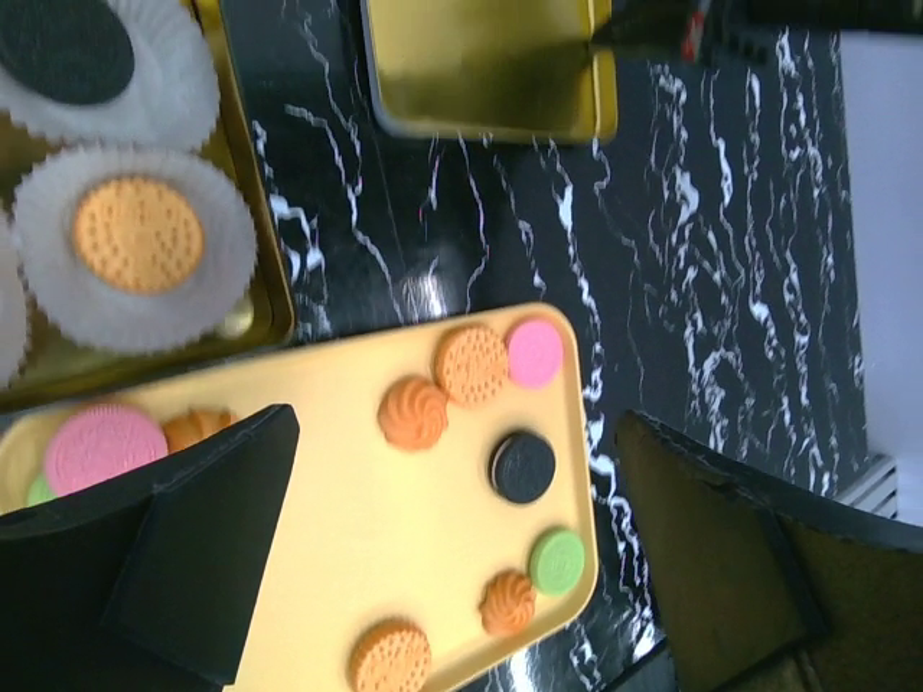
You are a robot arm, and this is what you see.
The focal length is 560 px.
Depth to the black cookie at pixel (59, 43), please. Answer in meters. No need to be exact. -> The depth is 0.21 m.
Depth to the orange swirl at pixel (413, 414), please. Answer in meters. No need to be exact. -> The depth is 0.31 m.
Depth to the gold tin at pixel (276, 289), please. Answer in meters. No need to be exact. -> The depth is 0.25 m.
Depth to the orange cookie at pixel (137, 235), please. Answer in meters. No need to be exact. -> The depth is 0.23 m.
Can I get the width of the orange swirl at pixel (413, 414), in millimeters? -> Close to 38 mm.
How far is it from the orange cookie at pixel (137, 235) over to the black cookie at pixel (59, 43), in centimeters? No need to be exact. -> roughly 8 cm
